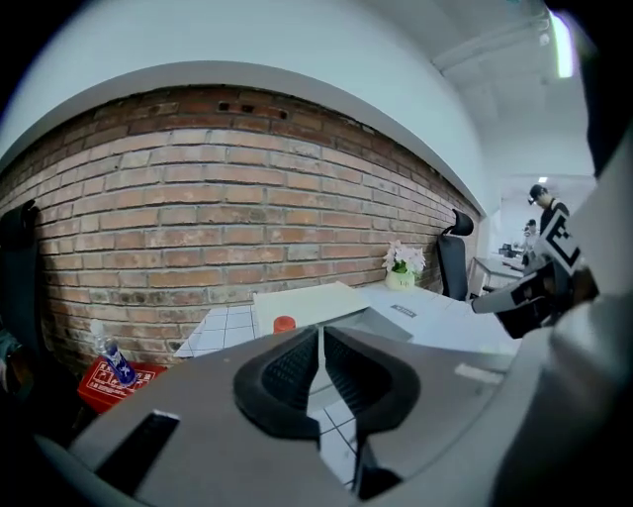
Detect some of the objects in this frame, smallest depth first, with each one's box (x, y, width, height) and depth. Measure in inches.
- orange bottle cap: [274, 316, 22, 17], 7.3 in
- white flower pot: [385, 271, 29, 20], 22.0 in
- black office chair: [437, 209, 37, 92], 32.5 in

